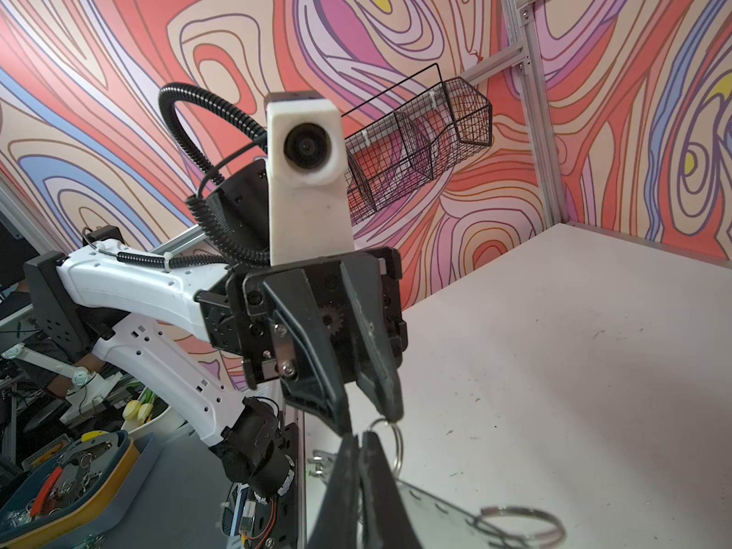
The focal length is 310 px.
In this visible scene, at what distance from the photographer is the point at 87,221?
60.4 cm

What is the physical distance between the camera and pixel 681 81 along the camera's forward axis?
46.2 cm

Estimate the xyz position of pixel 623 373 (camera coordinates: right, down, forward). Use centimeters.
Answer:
(33.5, 12.1, 41.0)

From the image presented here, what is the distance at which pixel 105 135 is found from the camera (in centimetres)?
56.4

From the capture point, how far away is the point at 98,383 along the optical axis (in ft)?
3.62

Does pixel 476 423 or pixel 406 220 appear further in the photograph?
pixel 406 220

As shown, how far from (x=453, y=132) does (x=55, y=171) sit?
79.5 centimetres

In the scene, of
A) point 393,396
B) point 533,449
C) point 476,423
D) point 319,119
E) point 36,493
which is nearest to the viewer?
point 393,396

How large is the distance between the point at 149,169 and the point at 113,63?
0.564ft

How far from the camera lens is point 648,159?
550 millimetres

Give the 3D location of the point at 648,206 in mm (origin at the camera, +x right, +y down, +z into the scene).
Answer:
(522, -119, 585)

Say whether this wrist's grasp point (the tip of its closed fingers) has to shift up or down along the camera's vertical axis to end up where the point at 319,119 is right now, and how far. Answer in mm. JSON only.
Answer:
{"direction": "up", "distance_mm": 115}

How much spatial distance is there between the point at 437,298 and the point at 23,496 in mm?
974

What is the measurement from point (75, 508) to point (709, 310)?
1.07 meters

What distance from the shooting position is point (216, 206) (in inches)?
8.55

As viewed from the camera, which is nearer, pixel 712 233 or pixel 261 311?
pixel 261 311

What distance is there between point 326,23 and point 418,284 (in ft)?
1.84

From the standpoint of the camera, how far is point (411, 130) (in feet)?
2.15

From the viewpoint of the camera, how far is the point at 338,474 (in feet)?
0.24

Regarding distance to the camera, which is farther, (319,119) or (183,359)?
(183,359)

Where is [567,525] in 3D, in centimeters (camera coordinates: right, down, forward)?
(20.1, 23.5, 31.3)

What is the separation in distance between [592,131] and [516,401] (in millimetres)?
528

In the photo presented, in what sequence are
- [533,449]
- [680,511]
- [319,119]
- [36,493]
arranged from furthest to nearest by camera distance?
[36,493] → [533,449] → [680,511] → [319,119]

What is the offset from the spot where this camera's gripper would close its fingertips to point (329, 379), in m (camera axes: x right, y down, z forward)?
(-0.009, -0.016, 0.013)

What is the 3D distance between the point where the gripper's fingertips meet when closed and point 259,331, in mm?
104

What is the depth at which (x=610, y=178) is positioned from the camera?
0.63m

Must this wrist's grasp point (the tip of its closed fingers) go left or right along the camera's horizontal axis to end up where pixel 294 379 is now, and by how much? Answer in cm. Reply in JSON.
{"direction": "left", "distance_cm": 3.3}
